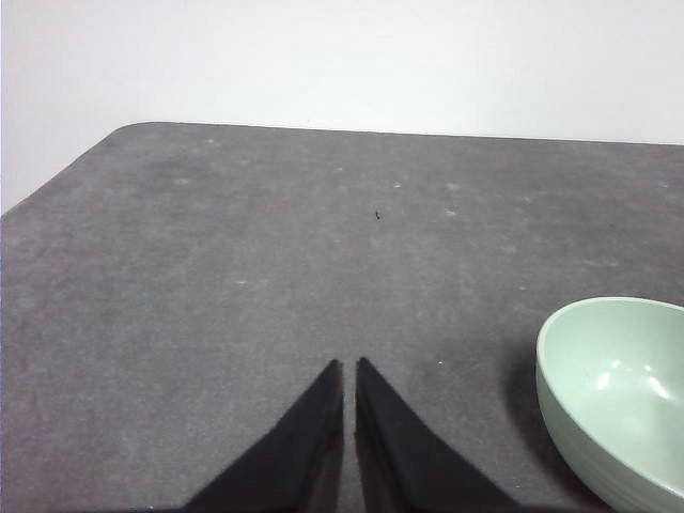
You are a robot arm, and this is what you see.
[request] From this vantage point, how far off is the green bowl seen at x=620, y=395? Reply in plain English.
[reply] Approximately 28.5 centimetres.
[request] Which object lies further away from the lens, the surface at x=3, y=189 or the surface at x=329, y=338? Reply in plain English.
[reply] My answer is the surface at x=3, y=189.
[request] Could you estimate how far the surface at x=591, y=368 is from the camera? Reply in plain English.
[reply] Roughly 28.1 centimetres.
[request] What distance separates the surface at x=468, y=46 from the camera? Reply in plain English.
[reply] About 66.9 centimetres.
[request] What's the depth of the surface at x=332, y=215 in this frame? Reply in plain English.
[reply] I'd estimate 48.4 centimetres.
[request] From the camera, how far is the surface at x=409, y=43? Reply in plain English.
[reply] 66.3 centimetres from the camera.
